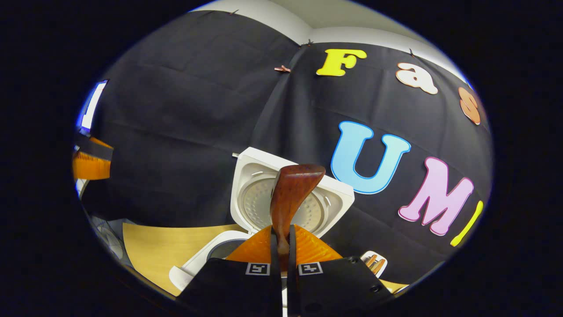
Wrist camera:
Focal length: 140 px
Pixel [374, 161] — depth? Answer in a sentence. The distance between the camera and pixel [374, 161] comes out to 51.9 centimetres.
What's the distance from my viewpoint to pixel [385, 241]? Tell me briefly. Looking through the camera, pixel [385, 241] is about 40.3 centimetres away.
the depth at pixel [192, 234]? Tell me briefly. The z-distance from the camera to pixel [192, 234] is 48.1 centimetres.
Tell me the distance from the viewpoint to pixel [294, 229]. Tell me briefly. Pixel [294, 229] sits 11.4 centimetres from the camera.
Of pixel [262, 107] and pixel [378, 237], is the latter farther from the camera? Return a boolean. False
